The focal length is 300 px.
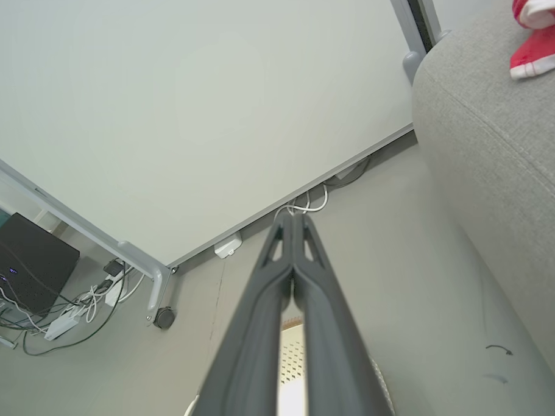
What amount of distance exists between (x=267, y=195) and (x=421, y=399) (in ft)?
1.941

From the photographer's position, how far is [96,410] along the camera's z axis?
2.885 ft

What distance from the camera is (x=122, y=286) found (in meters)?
1.246

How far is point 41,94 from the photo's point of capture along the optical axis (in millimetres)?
662

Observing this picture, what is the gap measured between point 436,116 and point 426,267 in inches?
12.75

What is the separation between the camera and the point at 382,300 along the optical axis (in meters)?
0.563

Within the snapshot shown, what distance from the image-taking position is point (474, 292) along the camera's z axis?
0.470 meters

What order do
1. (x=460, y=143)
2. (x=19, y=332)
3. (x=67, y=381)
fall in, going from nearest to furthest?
(x=460, y=143)
(x=67, y=381)
(x=19, y=332)

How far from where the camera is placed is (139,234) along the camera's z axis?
93.0 centimetres

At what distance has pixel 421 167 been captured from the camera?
72.5 centimetres

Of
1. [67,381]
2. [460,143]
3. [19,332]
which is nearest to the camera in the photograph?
[460,143]

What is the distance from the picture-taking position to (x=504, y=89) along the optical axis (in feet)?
0.802

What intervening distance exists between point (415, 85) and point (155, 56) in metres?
0.517

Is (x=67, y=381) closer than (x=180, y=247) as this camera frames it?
No

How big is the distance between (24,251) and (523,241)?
7.586ft

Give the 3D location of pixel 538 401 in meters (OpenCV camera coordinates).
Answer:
(0.328, 0.245, 0.338)

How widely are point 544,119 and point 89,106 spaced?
2.632 feet

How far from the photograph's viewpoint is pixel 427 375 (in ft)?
1.432

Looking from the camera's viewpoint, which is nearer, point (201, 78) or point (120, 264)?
point (201, 78)

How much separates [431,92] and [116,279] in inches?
57.04

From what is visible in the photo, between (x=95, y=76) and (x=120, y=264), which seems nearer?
(x=95, y=76)

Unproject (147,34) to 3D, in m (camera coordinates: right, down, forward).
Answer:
(-0.260, -0.346, 0.595)

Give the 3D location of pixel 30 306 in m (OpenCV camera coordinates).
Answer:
(-1.314, 0.521, 1.599)
